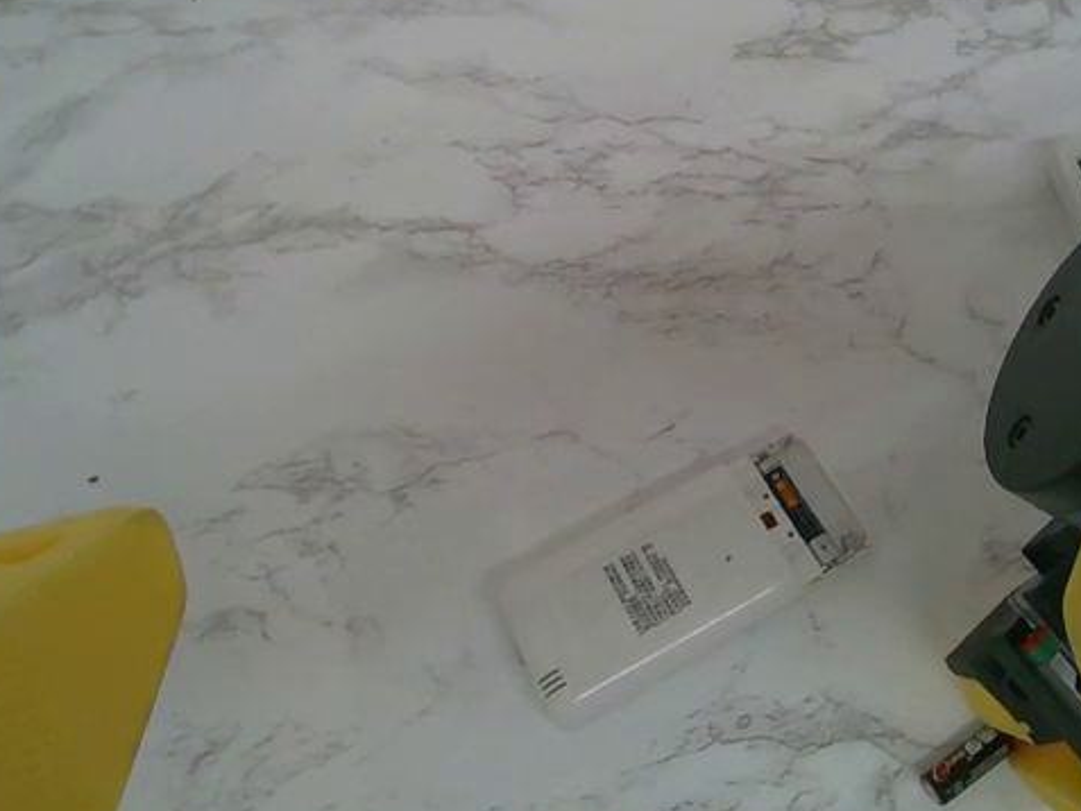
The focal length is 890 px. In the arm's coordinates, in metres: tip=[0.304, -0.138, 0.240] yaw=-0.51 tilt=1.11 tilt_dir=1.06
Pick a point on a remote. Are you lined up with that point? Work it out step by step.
Remote: pixel (678, 585)
Going straight down, the gripper lands at: (625, 774)
Offset right in the picture ≈ 0.017 m
Offset up in the picture ≈ 0.055 m
Picture right, in the arm's axes = (cos(yaw), sin(yaw)) = (cos(-0.51), sin(-0.51)) = (0.873, -0.488)
Picture up, in the arm's axes = (-sin(yaw), cos(yaw)) = (0.488, 0.873)
Move = offset right × picture right + offset up × picture up = 0.017 × (0.873, -0.488) + 0.055 × (0.488, 0.873) = (0.042, 0.040) m
New position = tip + move = (0.304, -0.138) + (0.042, 0.040) = (0.346, -0.098) m
Distance to move = √(0.042² + 0.040²) = 0.058 m
Lined up (within 0.02 m)? 0.058 ≥ 0.02, so no
